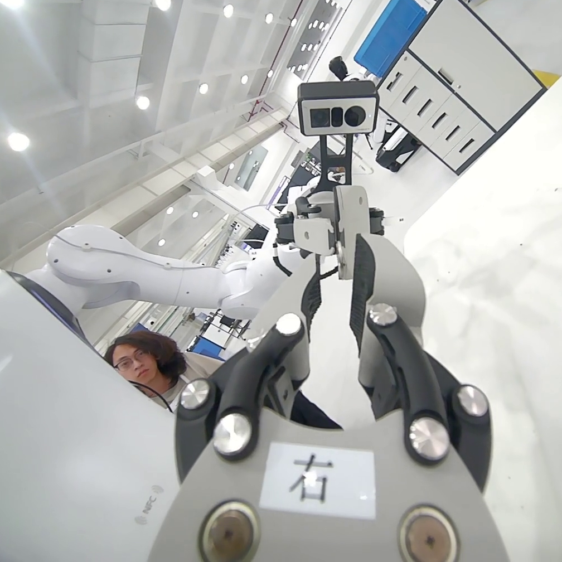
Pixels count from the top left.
Query: How far is the white label at (x=304, y=479) from me, looking through this camera (centimeters)?
Result: Somewhere near 4.9 cm.
Query: How long is it, the white label at (x=304, y=479) (centimeters)?
Result: Roughly 2.1 cm at its longest.
